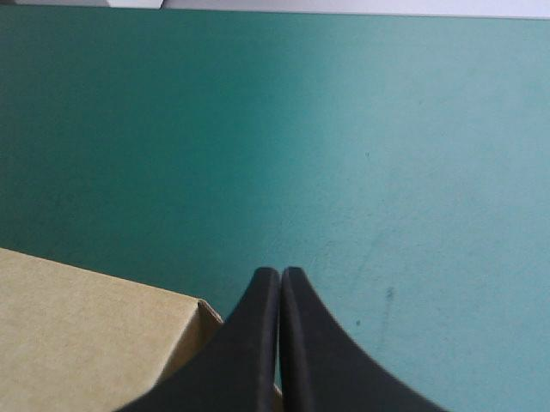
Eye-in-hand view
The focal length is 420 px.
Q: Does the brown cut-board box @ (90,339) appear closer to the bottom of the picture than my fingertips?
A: Yes
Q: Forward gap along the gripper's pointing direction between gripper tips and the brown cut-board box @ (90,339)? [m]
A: Approximately 0.055 m
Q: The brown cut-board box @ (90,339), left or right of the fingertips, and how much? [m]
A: Left 0.085 m
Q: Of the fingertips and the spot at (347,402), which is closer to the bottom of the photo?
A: The spot at (347,402)
